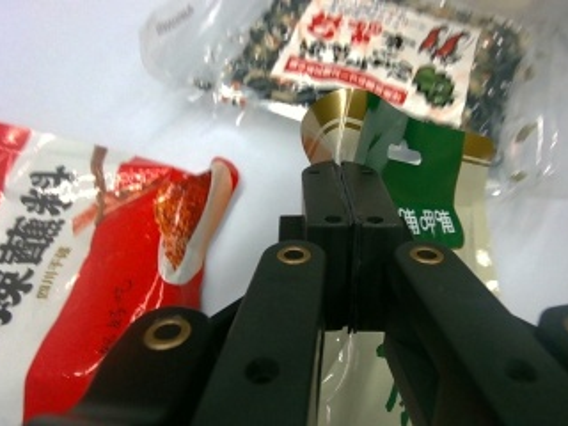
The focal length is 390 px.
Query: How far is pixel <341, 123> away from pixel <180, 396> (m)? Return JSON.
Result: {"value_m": 0.118}
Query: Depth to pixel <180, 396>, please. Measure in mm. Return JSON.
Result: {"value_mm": 50}
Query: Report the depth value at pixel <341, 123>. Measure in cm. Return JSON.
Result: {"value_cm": 14.6}
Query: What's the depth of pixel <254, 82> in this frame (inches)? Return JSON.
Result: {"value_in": 9.4}
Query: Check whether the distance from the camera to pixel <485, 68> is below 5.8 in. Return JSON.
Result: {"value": false}
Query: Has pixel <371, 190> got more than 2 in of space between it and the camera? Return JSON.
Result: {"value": true}
